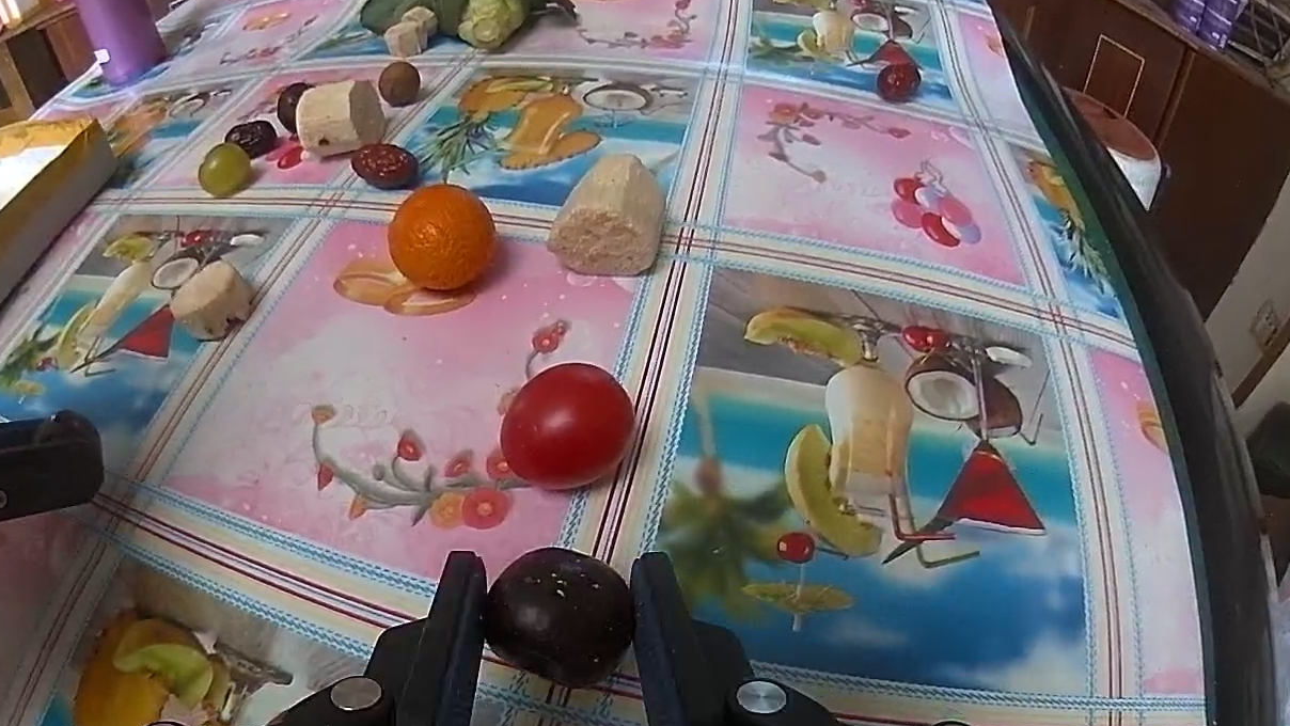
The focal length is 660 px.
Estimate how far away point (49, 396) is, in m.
0.21
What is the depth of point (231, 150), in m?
0.26
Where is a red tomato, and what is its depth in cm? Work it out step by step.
Pixel: (567, 426)
Edge pixels: (500, 427), (634, 427)
Apparent span = 634 − 500 = 134 px
True span ≈ 3.2 cm
Distance = focal length × true span ÷ apparent span = 660 × 3.2 ÷ 134 = 15.8 cm
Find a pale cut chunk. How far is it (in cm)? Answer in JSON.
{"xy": [607, 218], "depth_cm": 19.1}
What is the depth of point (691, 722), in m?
0.07
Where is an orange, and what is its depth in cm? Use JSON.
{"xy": [441, 236], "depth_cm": 19.5}
